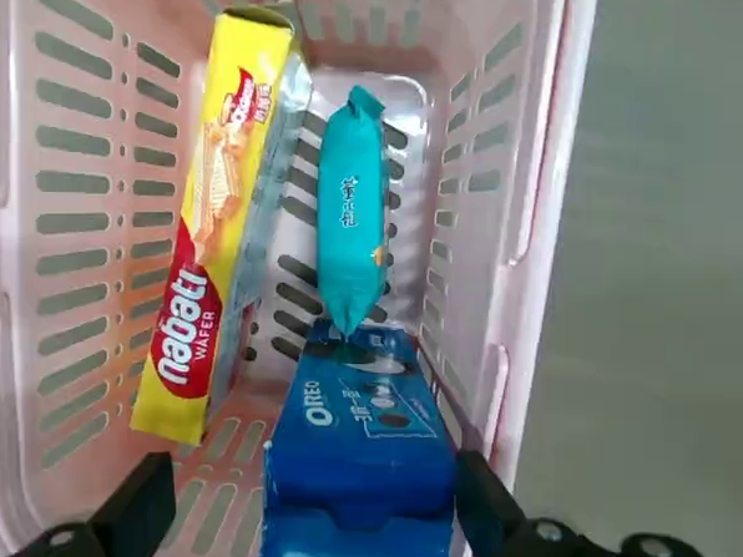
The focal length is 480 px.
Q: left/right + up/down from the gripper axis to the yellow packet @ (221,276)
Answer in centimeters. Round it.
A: left: 5 cm, up: 5 cm
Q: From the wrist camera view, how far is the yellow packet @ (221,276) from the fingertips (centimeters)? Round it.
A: 10 cm
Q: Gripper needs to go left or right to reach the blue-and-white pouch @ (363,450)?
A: right
